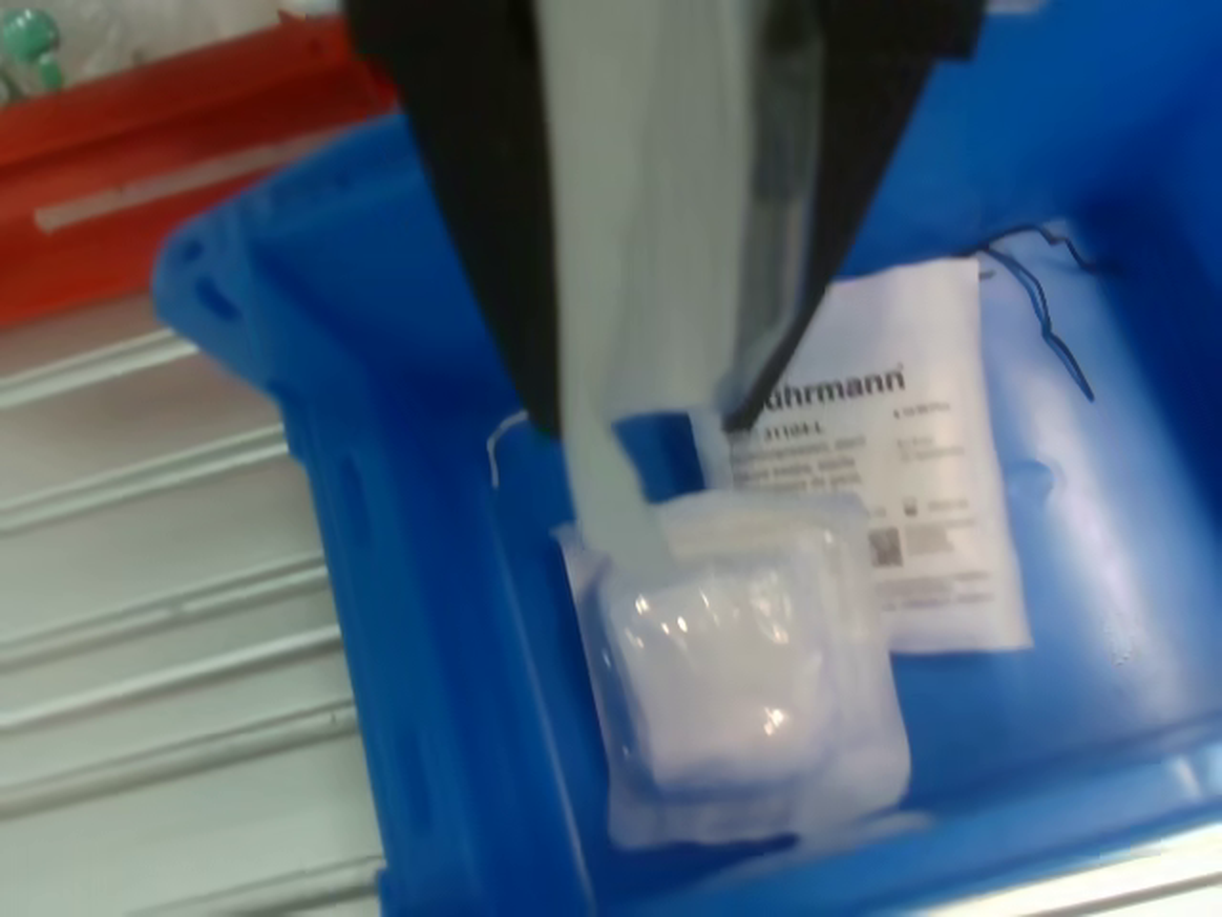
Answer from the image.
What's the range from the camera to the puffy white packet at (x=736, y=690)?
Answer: Approximately 243mm.
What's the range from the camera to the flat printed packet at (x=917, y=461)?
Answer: Approximately 260mm.
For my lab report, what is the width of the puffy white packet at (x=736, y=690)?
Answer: It's about 67mm across.
